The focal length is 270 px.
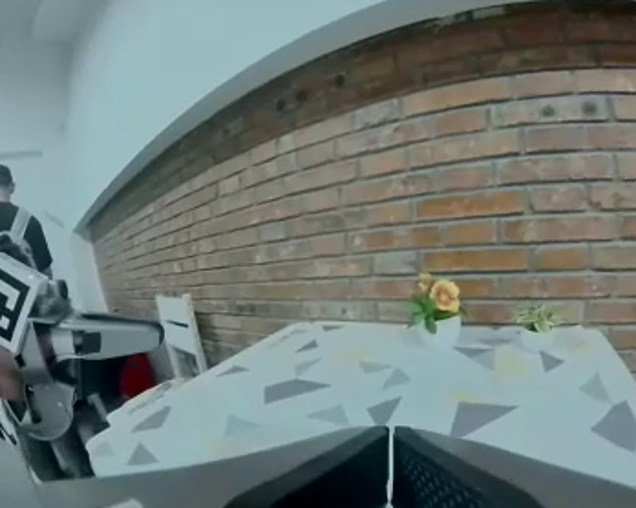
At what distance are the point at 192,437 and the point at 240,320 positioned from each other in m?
0.67

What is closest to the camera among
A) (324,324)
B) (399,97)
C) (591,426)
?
(591,426)

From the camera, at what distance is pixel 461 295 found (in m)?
0.53

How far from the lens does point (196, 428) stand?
1.245 feet

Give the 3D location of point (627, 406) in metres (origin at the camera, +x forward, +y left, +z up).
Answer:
(0.161, -0.359, -0.178)

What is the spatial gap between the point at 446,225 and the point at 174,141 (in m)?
1.01

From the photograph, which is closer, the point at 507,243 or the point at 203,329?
the point at 507,243

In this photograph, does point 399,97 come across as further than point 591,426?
Yes

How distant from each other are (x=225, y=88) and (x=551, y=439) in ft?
3.20

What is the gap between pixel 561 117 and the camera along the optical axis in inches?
14.48

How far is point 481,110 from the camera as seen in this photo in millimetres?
463

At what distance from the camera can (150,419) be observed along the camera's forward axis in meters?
0.42

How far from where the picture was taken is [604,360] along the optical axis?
25.7cm

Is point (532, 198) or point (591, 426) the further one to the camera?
point (532, 198)

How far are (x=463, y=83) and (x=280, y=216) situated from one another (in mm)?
574

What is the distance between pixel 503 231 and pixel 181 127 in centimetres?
100.8

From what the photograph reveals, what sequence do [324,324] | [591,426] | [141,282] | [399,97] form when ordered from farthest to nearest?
[141,282], [324,324], [399,97], [591,426]

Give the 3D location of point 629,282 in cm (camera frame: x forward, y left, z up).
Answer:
(31.0, -58.6, -3.4)

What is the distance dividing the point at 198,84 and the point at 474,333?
97.8 cm

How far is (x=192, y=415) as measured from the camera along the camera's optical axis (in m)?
0.42

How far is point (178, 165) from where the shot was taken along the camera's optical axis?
1127mm

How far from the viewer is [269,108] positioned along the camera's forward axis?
79.2 cm

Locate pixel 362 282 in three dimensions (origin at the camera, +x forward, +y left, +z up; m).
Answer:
(0.682, -0.110, -0.070)
